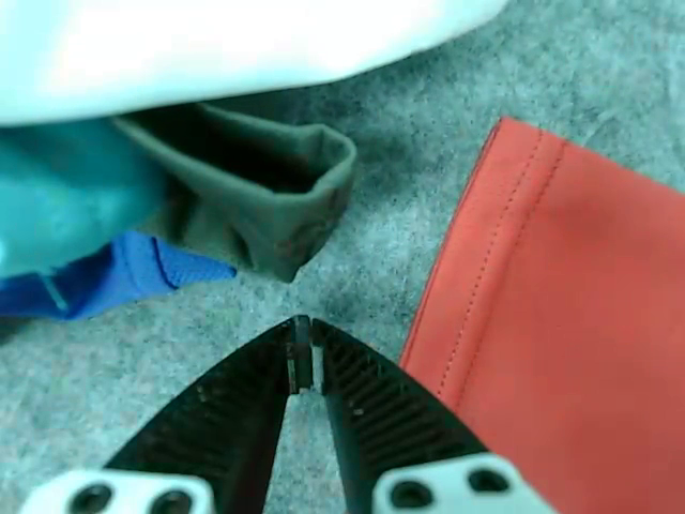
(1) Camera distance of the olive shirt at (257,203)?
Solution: 8.5 centimeters
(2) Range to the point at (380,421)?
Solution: 9.0 centimeters
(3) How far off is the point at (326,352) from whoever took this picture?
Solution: 11.3 centimeters
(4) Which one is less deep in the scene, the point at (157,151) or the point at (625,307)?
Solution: the point at (157,151)
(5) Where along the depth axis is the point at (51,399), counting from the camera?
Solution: 14.0 centimeters
